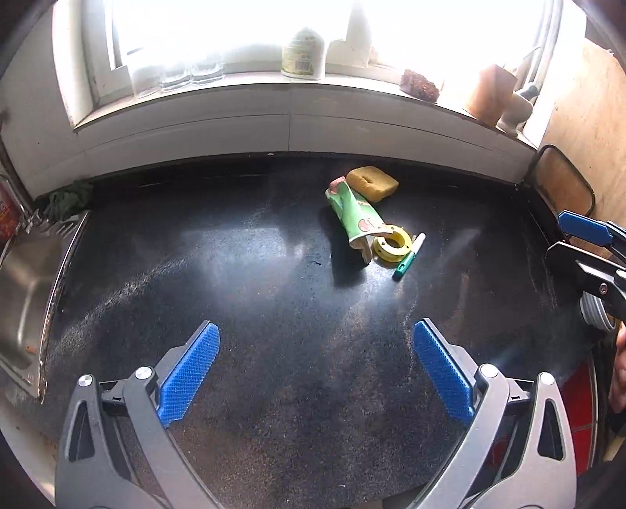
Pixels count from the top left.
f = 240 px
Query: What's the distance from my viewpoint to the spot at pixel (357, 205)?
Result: 30.9 cm
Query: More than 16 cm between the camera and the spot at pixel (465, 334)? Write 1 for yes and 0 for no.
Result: 1
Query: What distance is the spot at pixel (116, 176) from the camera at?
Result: 35.8 cm
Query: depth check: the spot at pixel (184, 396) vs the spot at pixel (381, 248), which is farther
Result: the spot at pixel (381, 248)
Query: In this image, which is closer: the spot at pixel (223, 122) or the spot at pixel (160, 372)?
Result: the spot at pixel (160, 372)
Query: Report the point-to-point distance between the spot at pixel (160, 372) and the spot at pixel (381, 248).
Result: 31.1 cm
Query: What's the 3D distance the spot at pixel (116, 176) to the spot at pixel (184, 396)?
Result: 51.4 cm
